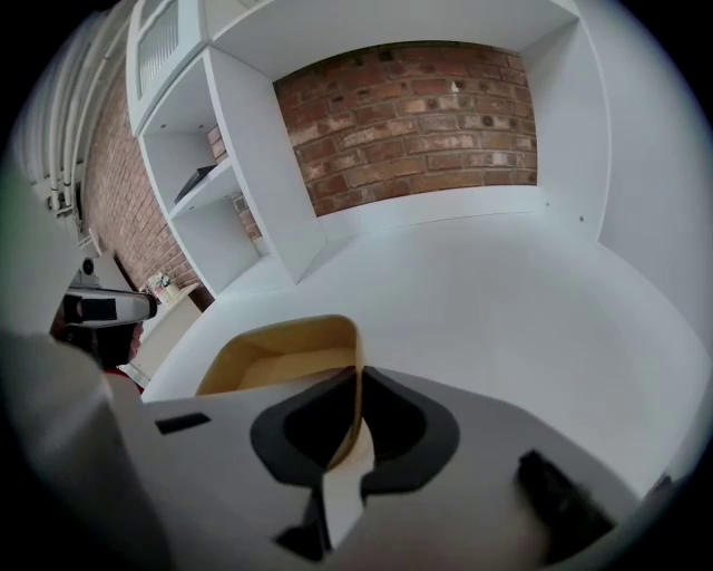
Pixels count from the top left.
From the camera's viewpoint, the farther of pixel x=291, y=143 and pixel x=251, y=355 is pixel x=291, y=143.
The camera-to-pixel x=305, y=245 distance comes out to 38.3 centimeters.
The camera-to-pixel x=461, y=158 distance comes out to 39.6 centimeters.
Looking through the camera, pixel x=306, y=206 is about 40.9 centimeters away.
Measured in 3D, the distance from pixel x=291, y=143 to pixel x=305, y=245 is 35.5 centimeters.
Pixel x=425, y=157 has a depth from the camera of 41.3 centimeters.
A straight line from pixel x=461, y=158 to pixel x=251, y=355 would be 67.2 centimeters long.
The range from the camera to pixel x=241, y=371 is 15.0 centimeters.
